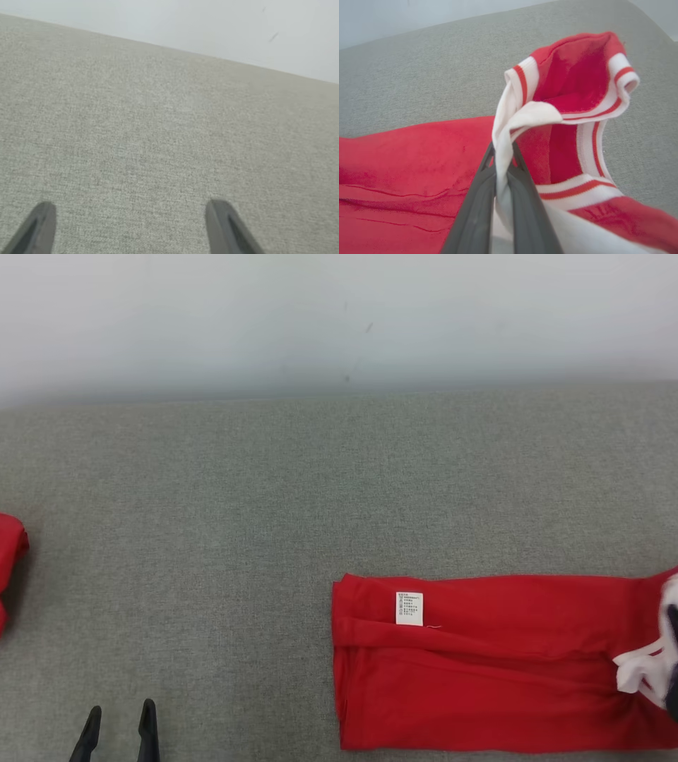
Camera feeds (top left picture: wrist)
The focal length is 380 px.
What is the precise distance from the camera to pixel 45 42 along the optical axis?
0.350 meters

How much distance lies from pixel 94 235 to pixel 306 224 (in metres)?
0.125

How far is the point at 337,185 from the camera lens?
0.855 feet

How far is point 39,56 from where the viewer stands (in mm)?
315

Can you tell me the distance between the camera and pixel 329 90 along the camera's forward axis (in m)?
0.435

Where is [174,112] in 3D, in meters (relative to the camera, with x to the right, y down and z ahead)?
(0.003, -0.010, 0.285)

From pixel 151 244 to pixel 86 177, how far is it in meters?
0.054

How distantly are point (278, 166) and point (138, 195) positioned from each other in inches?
4.21

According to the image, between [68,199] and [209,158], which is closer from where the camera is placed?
[68,199]

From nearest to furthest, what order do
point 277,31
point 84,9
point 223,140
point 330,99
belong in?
point 223,140 → point 330,99 → point 84,9 → point 277,31

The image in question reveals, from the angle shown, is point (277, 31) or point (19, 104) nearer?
point (19, 104)

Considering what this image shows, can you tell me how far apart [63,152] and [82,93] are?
72 millimetres

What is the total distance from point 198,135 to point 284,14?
1.373ft

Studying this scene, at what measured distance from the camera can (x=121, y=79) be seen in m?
0.311

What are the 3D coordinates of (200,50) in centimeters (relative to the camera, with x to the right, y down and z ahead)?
(4.6, -11.6, 62.6)

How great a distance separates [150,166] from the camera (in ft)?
0.733

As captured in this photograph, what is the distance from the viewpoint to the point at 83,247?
0.167 metres

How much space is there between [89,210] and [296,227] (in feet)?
0.390

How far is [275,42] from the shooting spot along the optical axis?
0.636 meters

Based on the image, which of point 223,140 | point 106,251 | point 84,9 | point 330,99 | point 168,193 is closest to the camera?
point 106,251

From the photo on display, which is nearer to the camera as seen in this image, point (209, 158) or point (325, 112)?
point (209, 158)

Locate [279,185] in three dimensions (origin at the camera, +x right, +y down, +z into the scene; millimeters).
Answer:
(69, 38, 243)

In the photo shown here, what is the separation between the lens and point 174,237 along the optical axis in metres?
0.186
